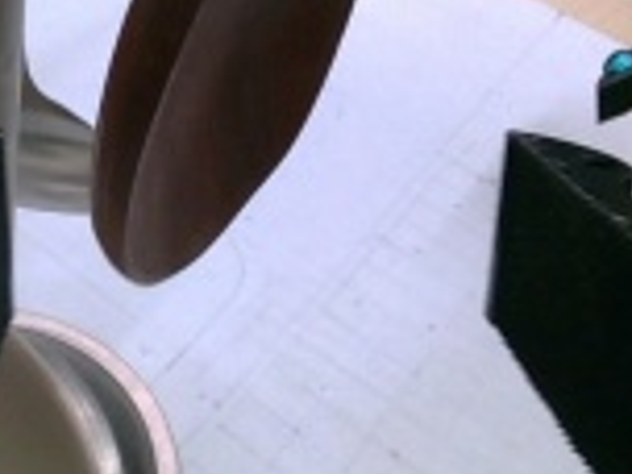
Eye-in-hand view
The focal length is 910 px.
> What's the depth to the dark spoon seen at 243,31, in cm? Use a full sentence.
The camera is separated from the dark spoon seen at 243,31 by 13.7 cm.
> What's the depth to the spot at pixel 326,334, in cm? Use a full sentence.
The camera is separated from the spot at pixel 326,334 by 40.6 cm.
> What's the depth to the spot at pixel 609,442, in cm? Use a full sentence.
The camera is separated from the spot at pixel 609,442 by 9.2 cm.
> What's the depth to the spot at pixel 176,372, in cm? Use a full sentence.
The camera is separated from the spot at pixel 176,372 by 37.4 cm.
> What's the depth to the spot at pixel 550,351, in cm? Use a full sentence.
The camera is separated from the spot at pixel 550,351 by 10.2 cm.
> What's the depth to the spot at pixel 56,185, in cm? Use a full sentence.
The camera is separated from the spot at pixel 56,185 by 28.8 cm.
